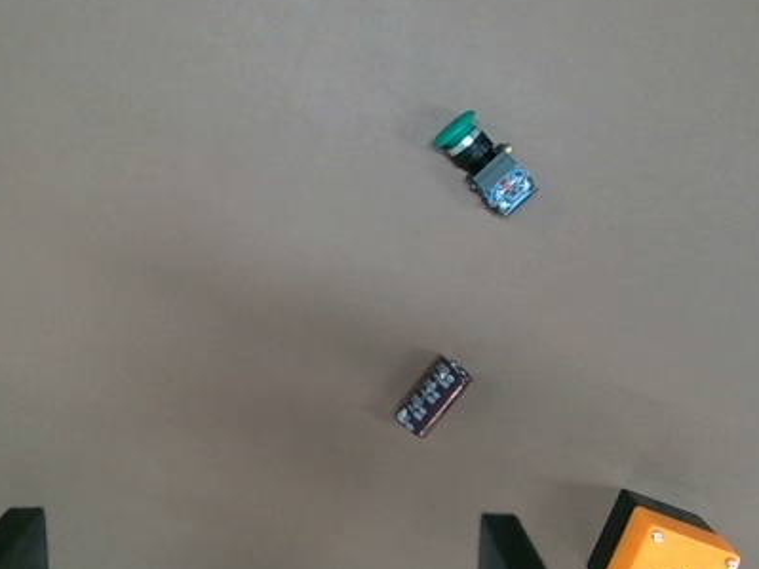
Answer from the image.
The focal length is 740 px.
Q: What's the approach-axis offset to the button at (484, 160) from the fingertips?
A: 40.4 centimeters.
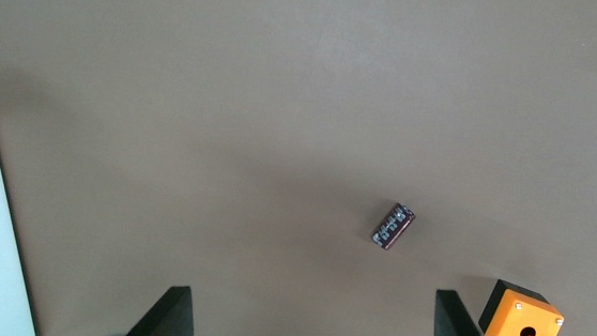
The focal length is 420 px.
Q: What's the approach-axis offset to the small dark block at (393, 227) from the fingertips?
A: 39.8 centimeters.
